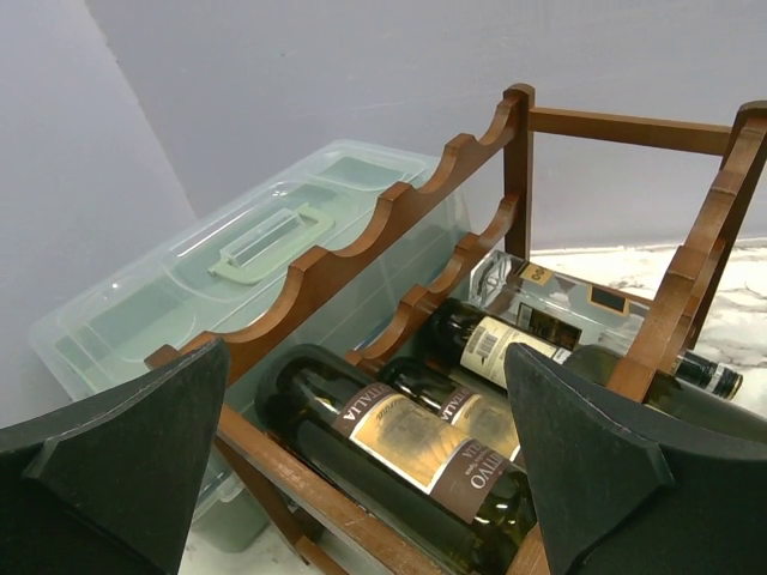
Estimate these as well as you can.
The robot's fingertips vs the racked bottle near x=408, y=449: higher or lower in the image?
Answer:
Higher.
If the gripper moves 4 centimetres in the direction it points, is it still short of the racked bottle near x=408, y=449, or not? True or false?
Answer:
False.
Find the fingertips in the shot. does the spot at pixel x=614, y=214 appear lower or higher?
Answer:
Higher.
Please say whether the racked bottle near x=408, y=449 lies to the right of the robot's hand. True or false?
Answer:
True.
